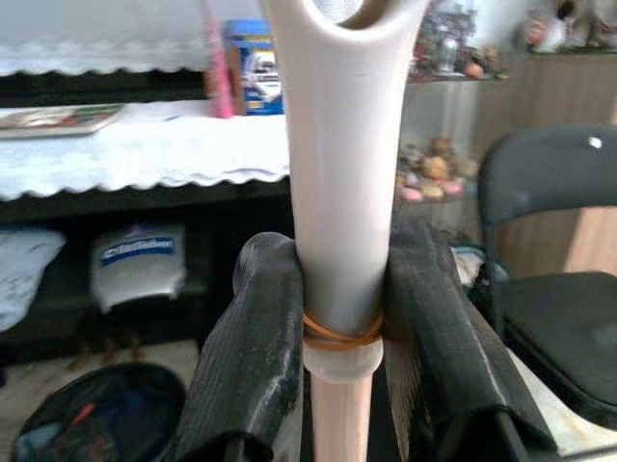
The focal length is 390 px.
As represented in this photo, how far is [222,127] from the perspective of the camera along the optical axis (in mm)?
714

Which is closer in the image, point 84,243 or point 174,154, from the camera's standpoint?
point 174,154

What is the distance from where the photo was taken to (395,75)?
0.213 ft

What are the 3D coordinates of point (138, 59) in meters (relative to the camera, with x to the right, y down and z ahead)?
(-0.387, -0.384, 0.877)

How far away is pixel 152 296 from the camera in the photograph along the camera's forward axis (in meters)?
0.730

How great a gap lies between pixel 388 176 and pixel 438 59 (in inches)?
47.23

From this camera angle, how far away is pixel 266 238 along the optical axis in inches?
3.60

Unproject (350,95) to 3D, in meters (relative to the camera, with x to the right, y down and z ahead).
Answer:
(0.006, -0.022, 0.063)

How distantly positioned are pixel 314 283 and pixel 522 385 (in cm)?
4.1

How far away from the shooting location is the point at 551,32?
3.865ft

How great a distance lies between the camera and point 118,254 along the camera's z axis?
79.2 cm

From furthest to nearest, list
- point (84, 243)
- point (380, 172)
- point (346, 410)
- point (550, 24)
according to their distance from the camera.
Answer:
1. point (550, 24)
2. point (84, 243)
3. point (346, 410)
4. point (380, 172)

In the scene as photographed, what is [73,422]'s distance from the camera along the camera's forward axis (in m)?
0.732

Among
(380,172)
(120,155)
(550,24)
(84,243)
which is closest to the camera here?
(380,172)

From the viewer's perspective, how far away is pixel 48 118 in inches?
27.78

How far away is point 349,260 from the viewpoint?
79 millimetres

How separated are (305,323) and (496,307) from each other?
31.17 inches

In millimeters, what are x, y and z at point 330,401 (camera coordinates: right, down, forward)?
(5, 50, 113)

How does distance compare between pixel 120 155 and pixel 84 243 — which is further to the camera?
pixel 84 243

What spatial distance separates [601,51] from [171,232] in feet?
3.998

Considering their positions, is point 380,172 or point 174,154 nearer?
point 380,172

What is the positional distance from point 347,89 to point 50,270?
933 millimetres

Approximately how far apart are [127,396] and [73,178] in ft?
1.435
